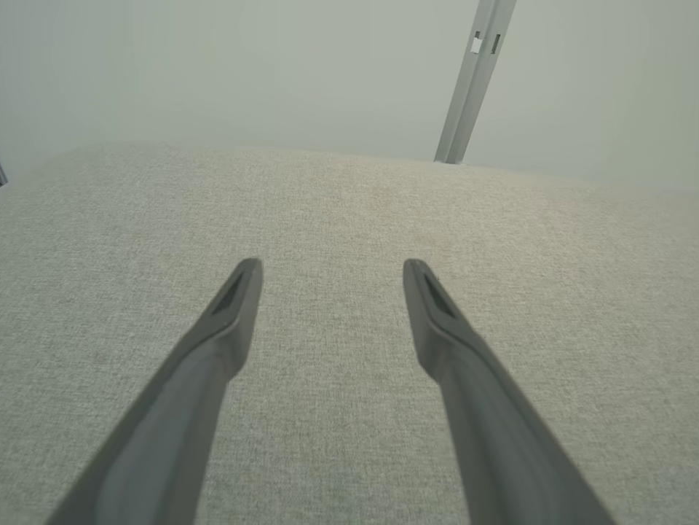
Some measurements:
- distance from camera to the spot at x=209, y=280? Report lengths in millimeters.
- 220 mm
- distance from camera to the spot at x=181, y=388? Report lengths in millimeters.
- 68 mm
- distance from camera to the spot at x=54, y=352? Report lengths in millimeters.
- 169 mm
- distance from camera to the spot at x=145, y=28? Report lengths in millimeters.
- 536 mm
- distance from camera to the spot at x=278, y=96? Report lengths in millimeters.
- 648 mm
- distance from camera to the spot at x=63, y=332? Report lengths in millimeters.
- 178 mm
